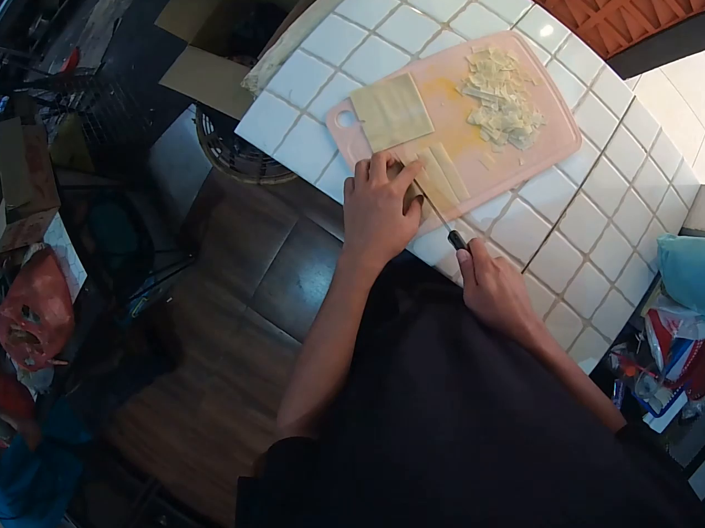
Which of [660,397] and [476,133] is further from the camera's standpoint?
[660,397]

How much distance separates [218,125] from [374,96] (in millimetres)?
722

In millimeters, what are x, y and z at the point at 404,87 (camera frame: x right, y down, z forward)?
(66, -260, 447)

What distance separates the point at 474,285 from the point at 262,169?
0.802 meters

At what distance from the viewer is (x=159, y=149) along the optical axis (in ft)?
4.968

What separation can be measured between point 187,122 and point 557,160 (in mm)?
1590

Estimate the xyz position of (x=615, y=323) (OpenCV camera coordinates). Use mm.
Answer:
(469, 104, 472)

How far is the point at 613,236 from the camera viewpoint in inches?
17.81

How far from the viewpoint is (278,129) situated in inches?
19.06

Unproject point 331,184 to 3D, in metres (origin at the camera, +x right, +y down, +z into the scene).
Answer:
(-0.033, -0.116, 0.492)

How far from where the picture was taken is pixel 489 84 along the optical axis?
0.428 meters

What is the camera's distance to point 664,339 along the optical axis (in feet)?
1.512

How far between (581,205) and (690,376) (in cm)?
71.9

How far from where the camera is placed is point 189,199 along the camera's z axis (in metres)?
1.510

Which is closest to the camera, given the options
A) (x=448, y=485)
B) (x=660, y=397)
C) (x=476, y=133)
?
(x=448, y=485)

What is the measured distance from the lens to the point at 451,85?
44.1 cm

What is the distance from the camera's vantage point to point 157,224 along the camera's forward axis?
160.1 cm

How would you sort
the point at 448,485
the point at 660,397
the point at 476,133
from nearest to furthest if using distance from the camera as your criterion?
1. the point at 448,485
2. the point at 476,133
3. the point at 660,397

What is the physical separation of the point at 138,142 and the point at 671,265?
2214 millimetres

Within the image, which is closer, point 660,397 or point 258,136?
point 258,136

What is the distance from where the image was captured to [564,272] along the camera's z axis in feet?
1.549

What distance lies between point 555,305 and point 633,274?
18.2 centimetres
